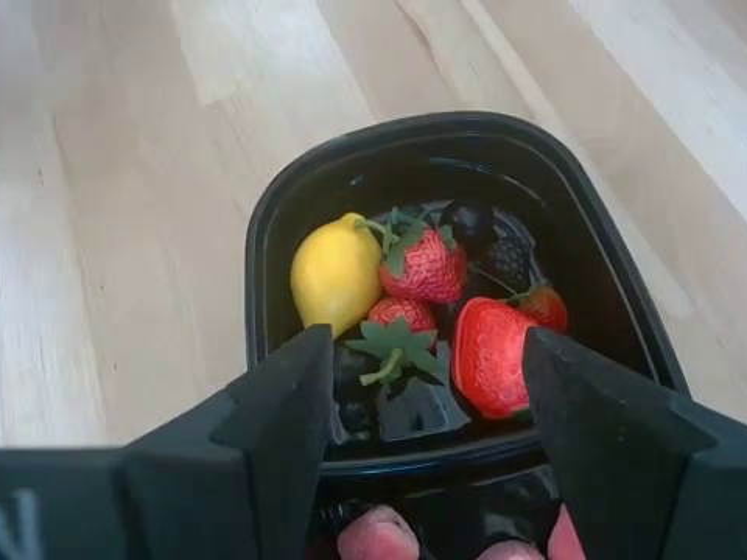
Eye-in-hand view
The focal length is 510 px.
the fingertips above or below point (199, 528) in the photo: above
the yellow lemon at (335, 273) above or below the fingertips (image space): above
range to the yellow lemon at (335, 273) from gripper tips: 5 inches
